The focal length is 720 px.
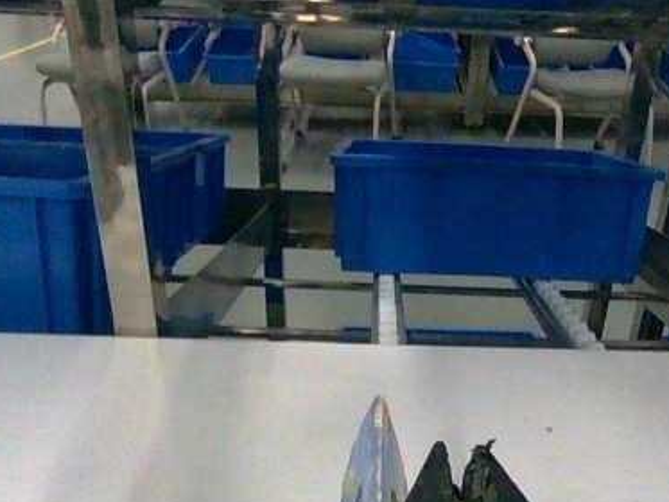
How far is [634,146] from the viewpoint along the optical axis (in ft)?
4.159

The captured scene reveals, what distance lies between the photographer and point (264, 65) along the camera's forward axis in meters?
1.282

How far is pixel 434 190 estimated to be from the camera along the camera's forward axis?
1.023 metres

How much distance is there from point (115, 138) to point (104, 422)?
216 millimetres

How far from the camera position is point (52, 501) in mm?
471

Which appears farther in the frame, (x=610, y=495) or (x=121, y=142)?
(x=121, y=142)

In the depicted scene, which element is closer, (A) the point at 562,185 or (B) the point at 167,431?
(B) the point at 167,431

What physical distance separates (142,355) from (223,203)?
2.447ft

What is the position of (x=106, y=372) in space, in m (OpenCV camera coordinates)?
(-0.185, 0.100, 0.601)

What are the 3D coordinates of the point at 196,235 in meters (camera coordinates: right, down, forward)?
(-0.216, -0.023, 1.170)

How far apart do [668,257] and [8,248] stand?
90.3 centimetres

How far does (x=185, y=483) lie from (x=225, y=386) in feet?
0.361

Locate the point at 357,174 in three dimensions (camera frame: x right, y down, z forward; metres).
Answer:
(0.035, -0.107, 1.025)

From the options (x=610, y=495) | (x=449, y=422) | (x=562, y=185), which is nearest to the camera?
(x=610, y=495)

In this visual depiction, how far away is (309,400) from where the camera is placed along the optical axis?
56.4 cm

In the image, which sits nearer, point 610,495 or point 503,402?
point 610,495

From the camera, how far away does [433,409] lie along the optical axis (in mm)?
553

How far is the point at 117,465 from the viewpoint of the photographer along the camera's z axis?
0.503 metres

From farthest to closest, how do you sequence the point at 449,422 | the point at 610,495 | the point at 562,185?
the point at 562,185, the point at 449,422, the point at 610,495

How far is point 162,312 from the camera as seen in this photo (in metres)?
0.656

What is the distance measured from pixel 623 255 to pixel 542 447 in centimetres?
61.5

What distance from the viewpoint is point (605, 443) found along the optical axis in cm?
51.4

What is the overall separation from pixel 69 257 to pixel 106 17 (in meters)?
0.256
